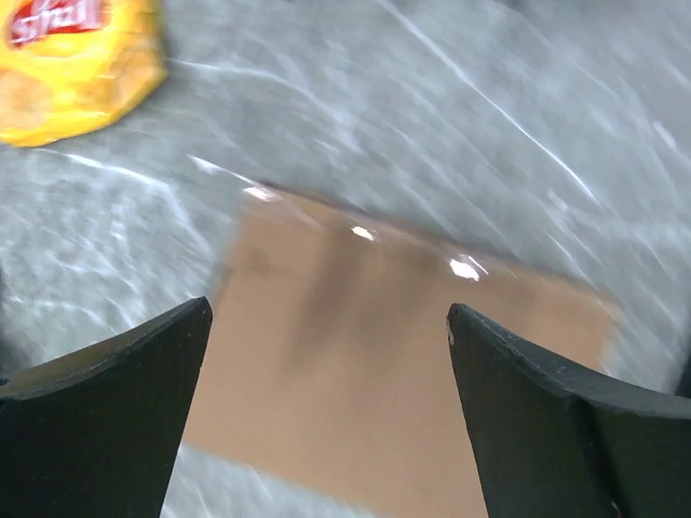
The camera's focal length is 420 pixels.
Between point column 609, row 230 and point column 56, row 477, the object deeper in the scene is point column 609, row 230.
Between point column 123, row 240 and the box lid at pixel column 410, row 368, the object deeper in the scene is point column 123, row 240.
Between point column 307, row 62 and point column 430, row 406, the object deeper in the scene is point column 307, row 62.
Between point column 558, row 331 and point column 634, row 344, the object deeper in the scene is point column 634, row 344.
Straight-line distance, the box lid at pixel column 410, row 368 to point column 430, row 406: 2.7 centimeters.
